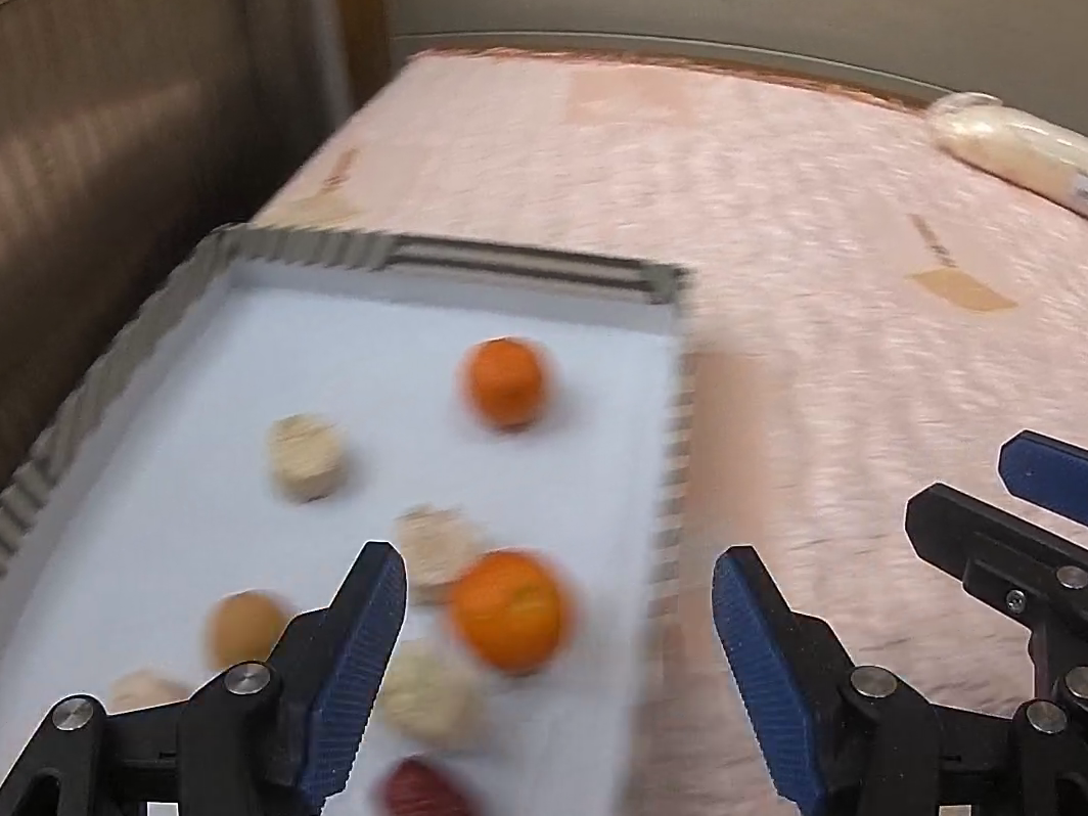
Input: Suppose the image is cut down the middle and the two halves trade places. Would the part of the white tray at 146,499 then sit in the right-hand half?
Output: yes
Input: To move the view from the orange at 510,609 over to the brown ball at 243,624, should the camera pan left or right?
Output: left
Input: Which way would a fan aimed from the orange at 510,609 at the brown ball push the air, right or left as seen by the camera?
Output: left
